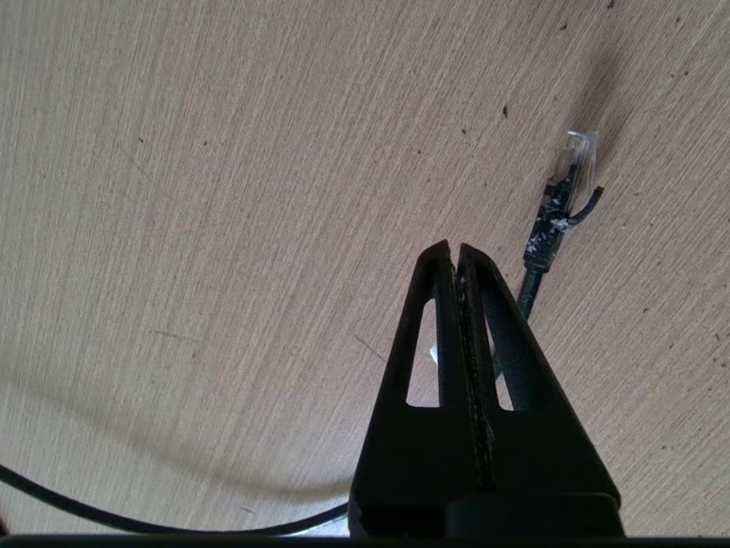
> What distance separates the point at (514, 42) from the camera? I need it in centimeters. Roughly is fine. Just the number.
15
> What distance separates the bench at (152, 228) from the camera? I need it in centimeters. Roughly is fine. Just the number.
22
> What distance separates the point at (242, 240) from the camera? I need it in centimeters. Roughly is fine. Just the number.
20
> What distance separates the point at (395, 236) from the camera? I need it in centimeters. Roughly is fine. Just the number.
18
> What distance separates the point at (521, 65) from the camera? I need it in centimeters. Roughly is fine. Just the number.
15
> What distance separates the point at (244, 399) from the camera? I need it in centimeters. Roughly is fine. Just the number.
23
